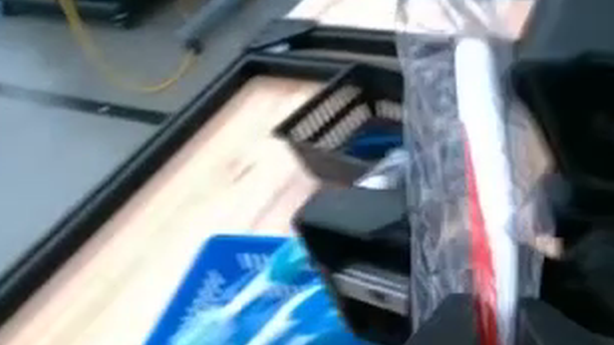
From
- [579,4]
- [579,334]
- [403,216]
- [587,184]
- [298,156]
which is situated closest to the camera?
[579,334]

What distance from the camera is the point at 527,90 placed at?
0.382ft

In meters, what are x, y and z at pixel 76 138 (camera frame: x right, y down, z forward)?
(-0.756, -0.108, 2.383)

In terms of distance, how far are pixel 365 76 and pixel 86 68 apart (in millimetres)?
2408

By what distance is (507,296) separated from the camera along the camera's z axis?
0.336 ft

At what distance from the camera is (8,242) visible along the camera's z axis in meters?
2.032

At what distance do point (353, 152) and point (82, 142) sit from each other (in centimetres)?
200.6

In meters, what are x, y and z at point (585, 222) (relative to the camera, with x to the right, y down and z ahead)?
(0.062, 0.011, 0.136)

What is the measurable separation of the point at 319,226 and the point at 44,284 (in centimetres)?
41.6

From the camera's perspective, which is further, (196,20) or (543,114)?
(196,20)

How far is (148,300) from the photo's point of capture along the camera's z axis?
19.15 inches

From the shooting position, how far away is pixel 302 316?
37.6 cm

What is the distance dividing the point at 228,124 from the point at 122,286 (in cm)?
19.2

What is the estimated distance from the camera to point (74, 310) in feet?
1.642

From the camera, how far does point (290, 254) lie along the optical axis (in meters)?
0.389

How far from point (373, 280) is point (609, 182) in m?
0.077

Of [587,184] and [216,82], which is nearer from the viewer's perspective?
[587,184]

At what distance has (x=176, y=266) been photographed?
0.506 metres

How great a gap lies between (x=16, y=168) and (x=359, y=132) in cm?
203.4

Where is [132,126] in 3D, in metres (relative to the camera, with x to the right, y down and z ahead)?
(-0.573, -0.150, 2.365)

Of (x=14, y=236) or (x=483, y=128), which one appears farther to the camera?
(x=14, y=236)

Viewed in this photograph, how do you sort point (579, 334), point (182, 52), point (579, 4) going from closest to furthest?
1. point (579, 334)
2. point (579, 4)
3. point (182, 52)

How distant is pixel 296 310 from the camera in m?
0.377
